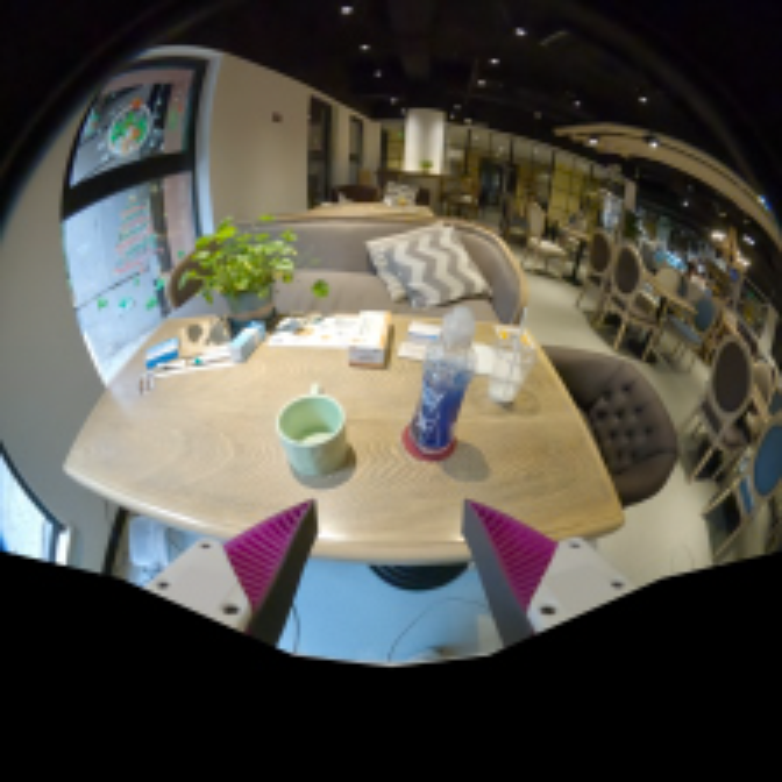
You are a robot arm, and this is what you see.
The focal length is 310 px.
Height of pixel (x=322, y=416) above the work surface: 0.040 metres.
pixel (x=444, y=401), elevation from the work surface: 0.140 metres.
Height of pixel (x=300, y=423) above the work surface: 0.037 metres.
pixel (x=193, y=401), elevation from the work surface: 0.000 metres.
